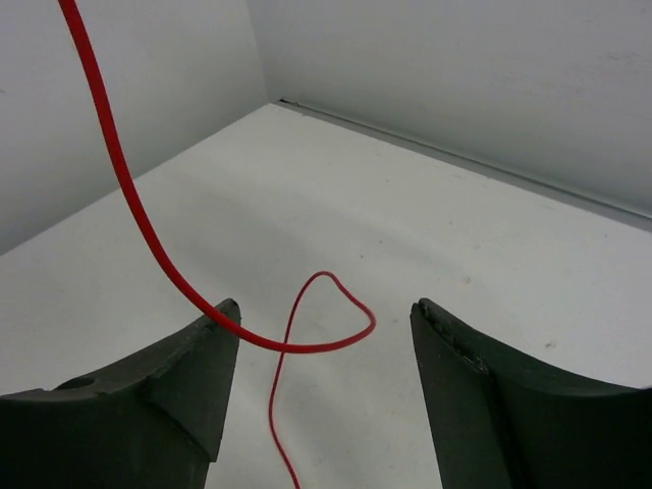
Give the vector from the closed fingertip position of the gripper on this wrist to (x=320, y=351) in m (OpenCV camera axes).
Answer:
(-0.008, 0.063, 0.190)

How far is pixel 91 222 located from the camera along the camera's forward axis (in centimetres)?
51.2

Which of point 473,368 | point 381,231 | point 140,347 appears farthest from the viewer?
point 381,231

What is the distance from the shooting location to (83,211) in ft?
1.75

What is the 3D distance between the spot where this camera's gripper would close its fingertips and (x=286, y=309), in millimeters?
232

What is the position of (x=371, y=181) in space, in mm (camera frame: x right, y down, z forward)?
(49, -84, 499)

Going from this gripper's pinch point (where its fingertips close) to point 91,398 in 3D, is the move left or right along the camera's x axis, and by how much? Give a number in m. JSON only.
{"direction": "left", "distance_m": 0.035}

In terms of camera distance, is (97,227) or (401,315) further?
(97,227)

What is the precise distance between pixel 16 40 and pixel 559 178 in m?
0.70

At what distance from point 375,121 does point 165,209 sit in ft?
1.18

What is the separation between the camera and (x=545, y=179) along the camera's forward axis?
50.6 cm

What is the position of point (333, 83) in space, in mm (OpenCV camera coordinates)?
(3, -284, 679)

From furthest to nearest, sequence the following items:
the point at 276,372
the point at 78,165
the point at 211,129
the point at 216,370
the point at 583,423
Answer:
the point at 211,129 → the point at 78,165 → the point at 276,372 → the point at 216,370 → the point at 583,423

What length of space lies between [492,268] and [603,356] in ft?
0.37

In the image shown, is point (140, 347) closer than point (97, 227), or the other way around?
point (140, 347)

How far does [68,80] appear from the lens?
555 mm

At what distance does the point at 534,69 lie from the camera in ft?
1.49

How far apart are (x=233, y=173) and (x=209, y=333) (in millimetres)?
468

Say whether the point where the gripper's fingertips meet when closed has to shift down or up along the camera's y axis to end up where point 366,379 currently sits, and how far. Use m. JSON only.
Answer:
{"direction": "down", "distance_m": 0.079}

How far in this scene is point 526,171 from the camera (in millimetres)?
523

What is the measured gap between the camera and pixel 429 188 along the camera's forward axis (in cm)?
47.7

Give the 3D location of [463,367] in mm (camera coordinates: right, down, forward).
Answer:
(31, 27, 93)

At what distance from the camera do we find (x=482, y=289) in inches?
14.38

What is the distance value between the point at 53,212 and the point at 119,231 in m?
0.21

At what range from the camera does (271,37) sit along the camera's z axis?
722 millimetres

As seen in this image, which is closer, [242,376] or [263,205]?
[242,376]

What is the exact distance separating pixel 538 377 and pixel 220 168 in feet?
1.78
